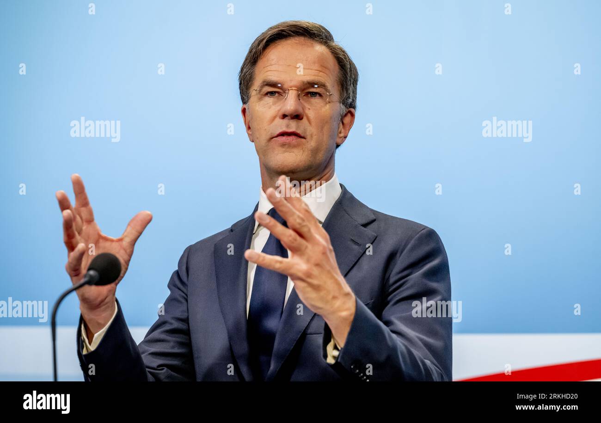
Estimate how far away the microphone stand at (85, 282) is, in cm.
204.6
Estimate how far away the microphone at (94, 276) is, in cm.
206.4
